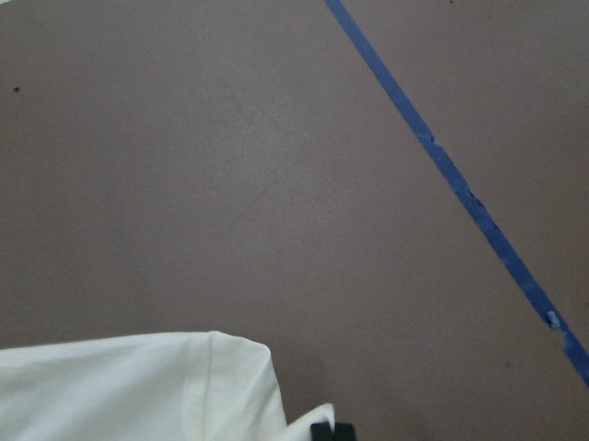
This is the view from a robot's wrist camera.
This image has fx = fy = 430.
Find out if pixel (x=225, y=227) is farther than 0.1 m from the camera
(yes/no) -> Yes.
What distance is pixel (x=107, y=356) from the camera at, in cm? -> Its depth is about 20.1 cm.
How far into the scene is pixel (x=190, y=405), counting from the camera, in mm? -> 193 mm or so.
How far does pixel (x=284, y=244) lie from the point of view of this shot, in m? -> That's 0.226 m.
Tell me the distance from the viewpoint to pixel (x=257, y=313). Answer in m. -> Approximately 0.212 m.
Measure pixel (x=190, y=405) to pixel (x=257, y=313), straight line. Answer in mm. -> That's roughly 51 mm.
